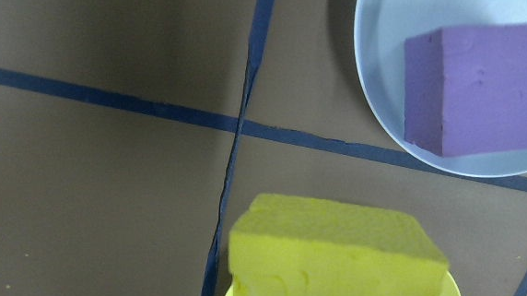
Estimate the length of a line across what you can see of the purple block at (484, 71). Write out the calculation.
Actual size: about 5.7 cm
Edge pixels: (483, 26), (488, 151)
Apparent size = sqrt((488 - 483)^2 + (151 - 26)^2) = 125 px
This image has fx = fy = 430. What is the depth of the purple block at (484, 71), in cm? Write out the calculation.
Depth = focal length * actual size / apparent size = 430 * 5.7 / 125 = 19.6 cm
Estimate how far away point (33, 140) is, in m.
0.274
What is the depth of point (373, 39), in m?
0.244
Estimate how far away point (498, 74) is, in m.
0.195
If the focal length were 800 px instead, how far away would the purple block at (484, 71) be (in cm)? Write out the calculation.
Depth = focal length * actual size / apparent size = 800 * 5.7 / 125 = 36.5 cm
